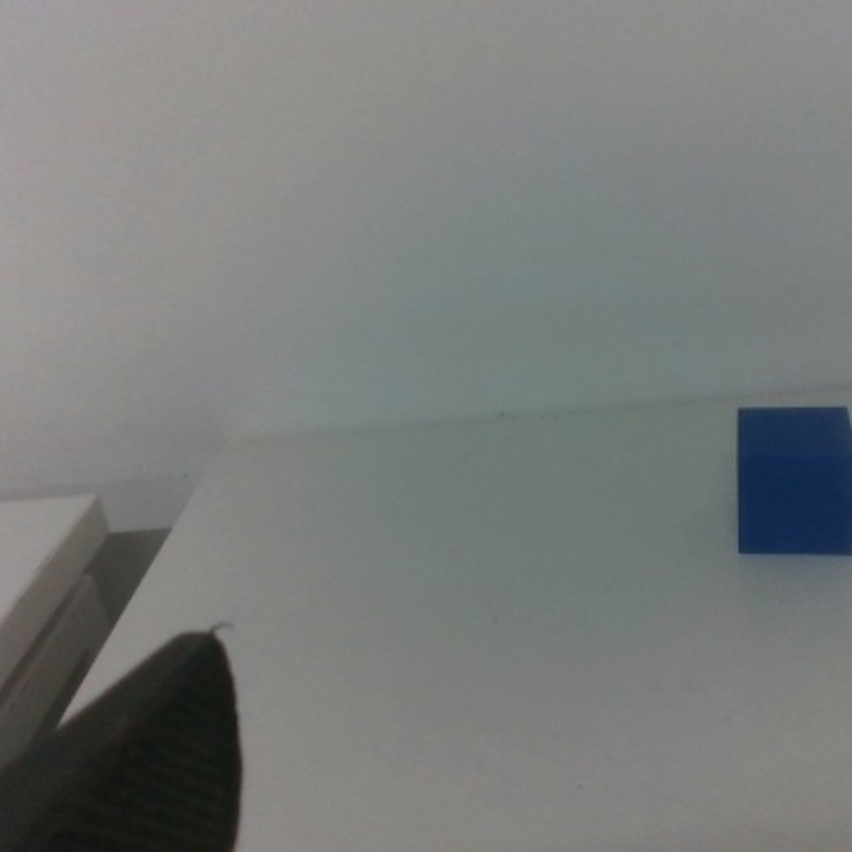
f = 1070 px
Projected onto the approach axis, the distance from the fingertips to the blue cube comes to 32.7cm.
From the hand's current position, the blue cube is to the right.
